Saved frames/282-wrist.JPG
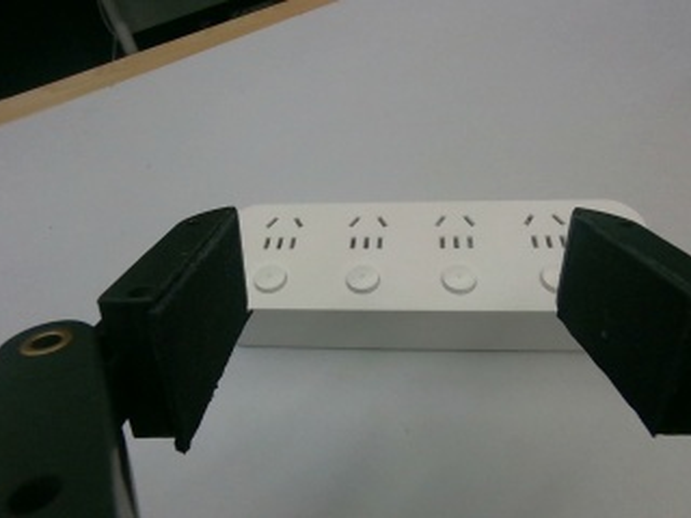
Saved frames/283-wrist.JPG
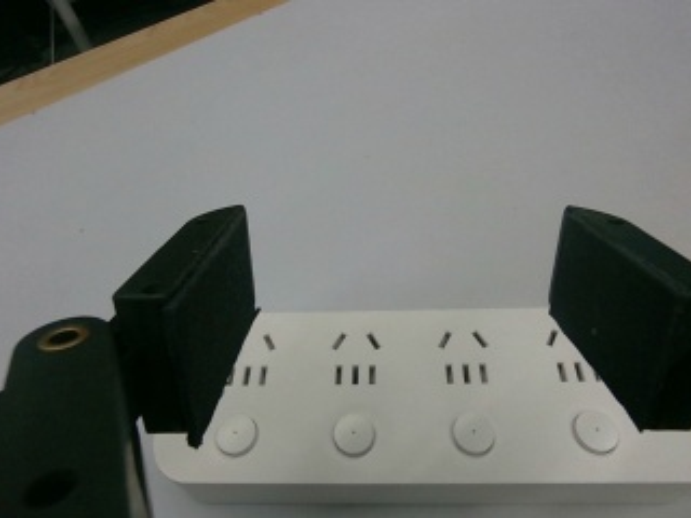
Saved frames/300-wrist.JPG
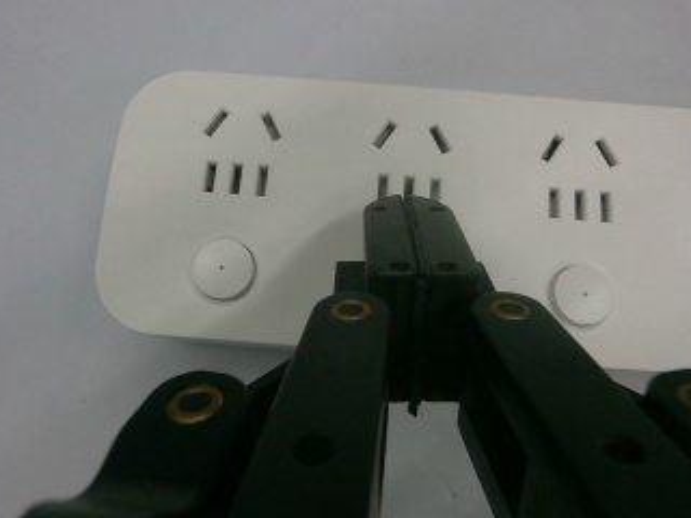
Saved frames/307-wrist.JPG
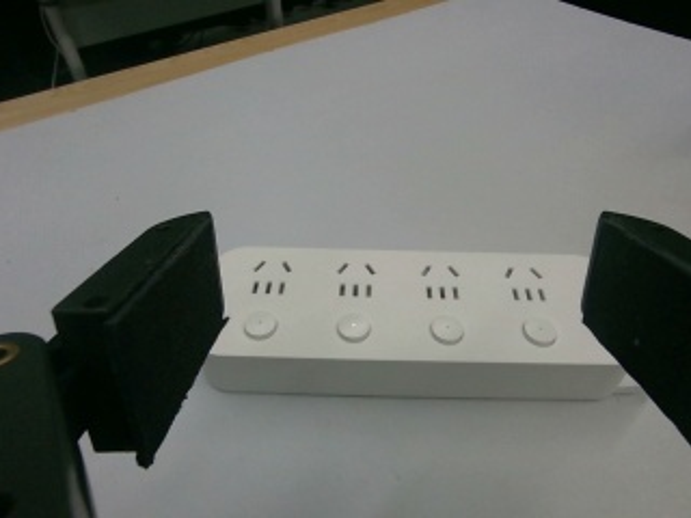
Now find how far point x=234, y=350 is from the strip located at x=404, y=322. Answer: 7.6cm
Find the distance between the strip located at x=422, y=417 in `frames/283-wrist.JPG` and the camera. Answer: 16.7cm
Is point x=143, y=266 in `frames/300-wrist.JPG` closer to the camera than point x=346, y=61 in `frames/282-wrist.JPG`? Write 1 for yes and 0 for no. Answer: 1
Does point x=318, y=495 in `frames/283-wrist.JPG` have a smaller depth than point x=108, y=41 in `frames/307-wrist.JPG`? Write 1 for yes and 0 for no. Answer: 1
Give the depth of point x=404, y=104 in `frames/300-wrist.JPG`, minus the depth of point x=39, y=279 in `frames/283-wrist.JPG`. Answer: -14.5cm
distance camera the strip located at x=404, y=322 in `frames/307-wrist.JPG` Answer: 21.3cm
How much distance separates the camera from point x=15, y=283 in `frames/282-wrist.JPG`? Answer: 27.7cm
